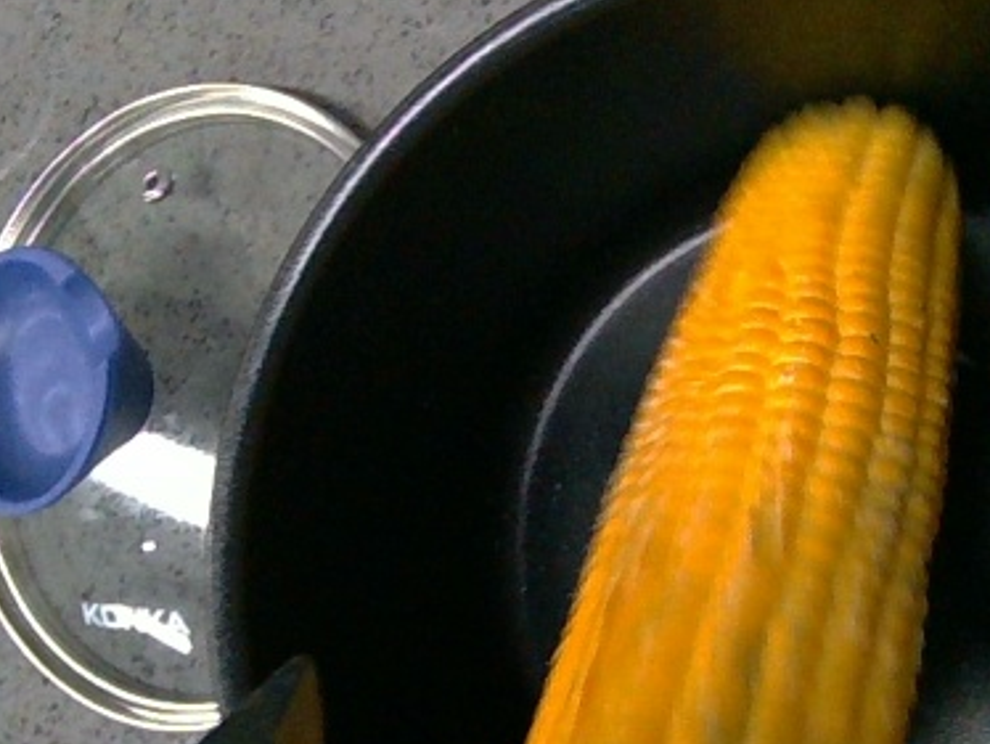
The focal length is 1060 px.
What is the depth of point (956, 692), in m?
0.196
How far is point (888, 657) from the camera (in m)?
0.148
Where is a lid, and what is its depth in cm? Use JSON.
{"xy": [149, 242], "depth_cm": 28.9}
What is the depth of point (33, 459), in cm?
22.3
